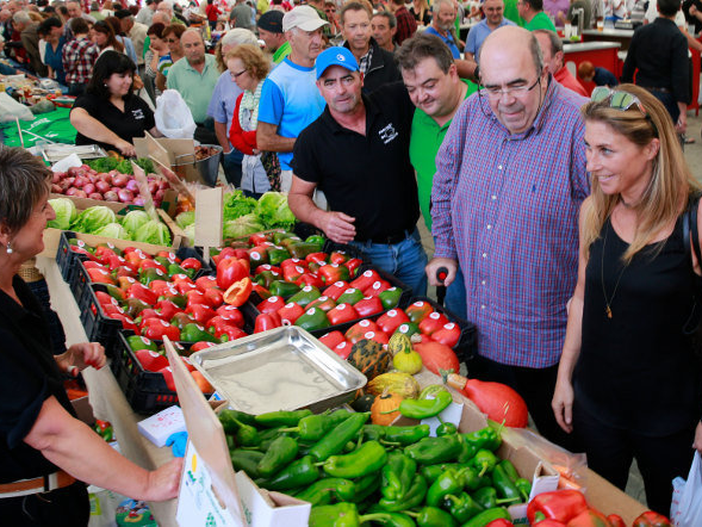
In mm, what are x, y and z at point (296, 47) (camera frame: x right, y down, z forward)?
(-389, -1539, 4677)

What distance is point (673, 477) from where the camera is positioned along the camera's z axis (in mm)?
2160

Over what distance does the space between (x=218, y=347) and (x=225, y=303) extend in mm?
737

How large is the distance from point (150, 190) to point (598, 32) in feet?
32.7

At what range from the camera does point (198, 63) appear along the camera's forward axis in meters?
7.08

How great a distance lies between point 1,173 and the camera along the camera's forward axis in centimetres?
179

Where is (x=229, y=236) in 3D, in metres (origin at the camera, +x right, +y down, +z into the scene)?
(-0.76, -0.17, 4.15)

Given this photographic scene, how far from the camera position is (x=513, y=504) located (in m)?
1.68

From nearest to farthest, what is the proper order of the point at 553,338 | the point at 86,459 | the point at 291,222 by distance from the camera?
the point at 86,459 < the point at 553,338 < the point at 291,222

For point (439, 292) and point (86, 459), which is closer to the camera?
point (86, 459)

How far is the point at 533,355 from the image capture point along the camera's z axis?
8.76ft

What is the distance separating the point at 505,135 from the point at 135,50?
10599 mm

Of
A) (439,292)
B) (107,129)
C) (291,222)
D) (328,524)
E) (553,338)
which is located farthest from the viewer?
(107,129)

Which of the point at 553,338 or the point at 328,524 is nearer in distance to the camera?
the point at 328,524

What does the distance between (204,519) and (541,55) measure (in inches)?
77.6

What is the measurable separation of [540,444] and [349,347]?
87cm

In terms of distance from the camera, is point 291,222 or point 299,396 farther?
point 291,222

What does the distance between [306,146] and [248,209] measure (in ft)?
3.64

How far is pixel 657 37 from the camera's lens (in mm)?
6983

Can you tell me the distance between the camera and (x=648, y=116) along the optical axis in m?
1.92

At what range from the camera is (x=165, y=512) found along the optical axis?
209 centimetres

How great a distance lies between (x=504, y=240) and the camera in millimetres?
2574

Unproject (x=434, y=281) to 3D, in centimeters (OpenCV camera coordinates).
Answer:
(38, 8, 300)
